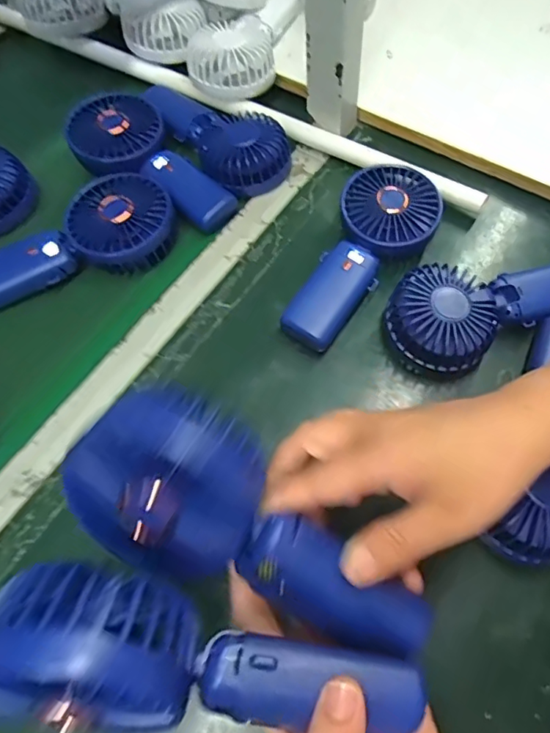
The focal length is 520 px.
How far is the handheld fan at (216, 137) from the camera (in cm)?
52.9
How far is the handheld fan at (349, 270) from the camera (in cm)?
44.5
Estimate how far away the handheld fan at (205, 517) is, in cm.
25.2
